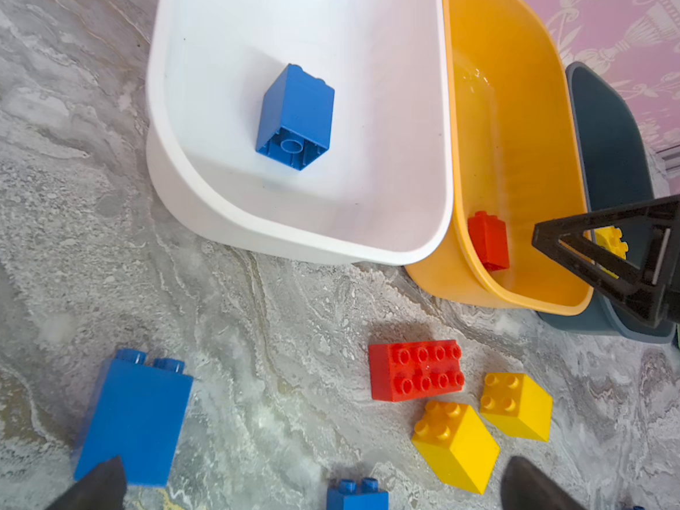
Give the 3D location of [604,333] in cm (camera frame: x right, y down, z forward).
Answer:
(22.4, 6.3, 34.8)

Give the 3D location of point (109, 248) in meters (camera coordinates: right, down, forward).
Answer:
(-0.107, -0.003, 0.173)

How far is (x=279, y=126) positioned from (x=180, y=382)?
0.416ft

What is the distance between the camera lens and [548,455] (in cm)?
34.5

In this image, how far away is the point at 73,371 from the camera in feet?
0.51

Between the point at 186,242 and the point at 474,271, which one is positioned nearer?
the point at 186,242

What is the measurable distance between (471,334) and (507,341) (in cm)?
4.9

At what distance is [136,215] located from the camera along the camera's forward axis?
0.599 feet

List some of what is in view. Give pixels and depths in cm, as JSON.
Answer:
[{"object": "blue brick", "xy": [296, 117], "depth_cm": 20.9}, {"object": "white tub", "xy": [304, 6], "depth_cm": 27.2}, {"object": "long red brick", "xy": [416, 369], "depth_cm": 24.8}, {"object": "dark teal tub", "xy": [610, 145], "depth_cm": 46.6}]

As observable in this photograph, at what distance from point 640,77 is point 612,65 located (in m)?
0.06

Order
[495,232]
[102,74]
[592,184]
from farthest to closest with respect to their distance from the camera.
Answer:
1. [592,184]
2. [495,232]
3. [102,74]

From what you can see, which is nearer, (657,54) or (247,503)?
(247,503)

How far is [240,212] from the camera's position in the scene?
14.5 centimetres

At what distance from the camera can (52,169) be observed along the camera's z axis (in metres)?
0.17

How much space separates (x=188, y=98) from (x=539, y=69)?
31.6 centimetres

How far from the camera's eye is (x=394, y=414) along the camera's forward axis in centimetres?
25.4

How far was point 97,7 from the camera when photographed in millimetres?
190

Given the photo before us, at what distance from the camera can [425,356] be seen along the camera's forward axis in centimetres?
24.9
